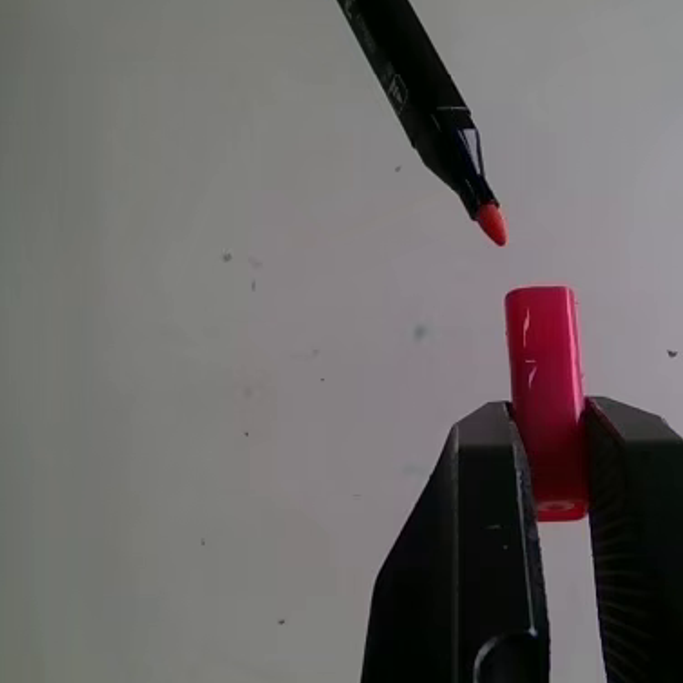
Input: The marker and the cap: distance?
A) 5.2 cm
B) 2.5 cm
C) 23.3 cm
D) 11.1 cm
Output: A)
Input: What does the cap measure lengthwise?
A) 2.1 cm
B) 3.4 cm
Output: B)
